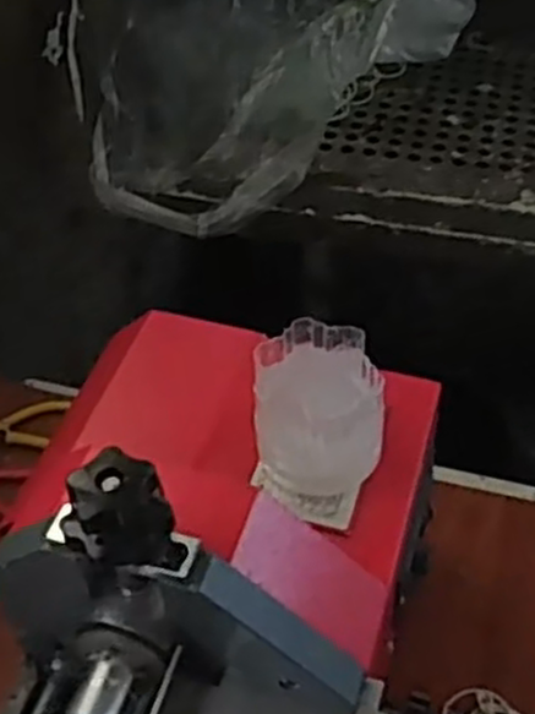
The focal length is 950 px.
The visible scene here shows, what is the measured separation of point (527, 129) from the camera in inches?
38.37

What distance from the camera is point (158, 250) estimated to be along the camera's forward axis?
153.1cm

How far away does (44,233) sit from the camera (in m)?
1.240

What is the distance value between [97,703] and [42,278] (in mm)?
867

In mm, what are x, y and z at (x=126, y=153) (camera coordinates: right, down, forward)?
(-130, -188, 873)

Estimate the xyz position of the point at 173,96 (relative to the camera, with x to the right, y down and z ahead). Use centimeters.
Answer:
(-9.4, -26.1, 94.0)

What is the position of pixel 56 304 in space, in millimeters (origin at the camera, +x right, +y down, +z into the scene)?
(-282, -72, 1292)

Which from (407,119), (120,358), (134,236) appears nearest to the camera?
(120,358)

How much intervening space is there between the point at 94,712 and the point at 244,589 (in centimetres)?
8.7

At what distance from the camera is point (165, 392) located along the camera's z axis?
1.954ft

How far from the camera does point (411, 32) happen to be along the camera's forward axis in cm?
79.6

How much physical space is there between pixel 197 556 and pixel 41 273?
0.868 meters

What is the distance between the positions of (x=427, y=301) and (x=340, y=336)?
973 millimetres

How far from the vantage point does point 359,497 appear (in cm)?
55.6

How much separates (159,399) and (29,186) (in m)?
0.678

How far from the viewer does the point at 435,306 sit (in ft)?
4.883

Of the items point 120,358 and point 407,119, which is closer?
point 120,358

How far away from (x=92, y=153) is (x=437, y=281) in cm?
74.4

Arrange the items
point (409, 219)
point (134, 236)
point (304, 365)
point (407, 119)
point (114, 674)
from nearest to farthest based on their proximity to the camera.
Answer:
point (114, 674), point (304, 365), point (409, 219), point (407, 119), point (134, 236)

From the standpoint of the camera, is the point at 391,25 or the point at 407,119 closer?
the point at 391,25

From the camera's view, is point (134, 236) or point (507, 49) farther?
point (134, 236)

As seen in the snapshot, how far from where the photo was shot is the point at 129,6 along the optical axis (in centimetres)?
88.1

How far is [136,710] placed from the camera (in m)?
0.460
